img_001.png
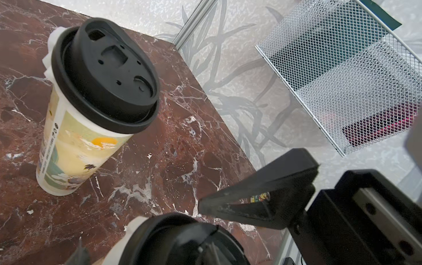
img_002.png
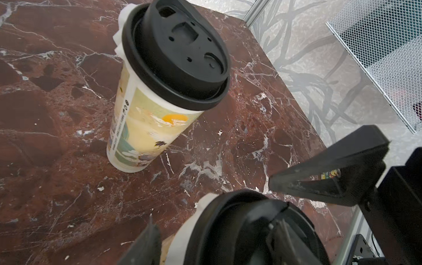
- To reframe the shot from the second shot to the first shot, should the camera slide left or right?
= right
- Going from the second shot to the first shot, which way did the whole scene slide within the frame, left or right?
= left
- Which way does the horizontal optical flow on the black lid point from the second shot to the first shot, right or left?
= left
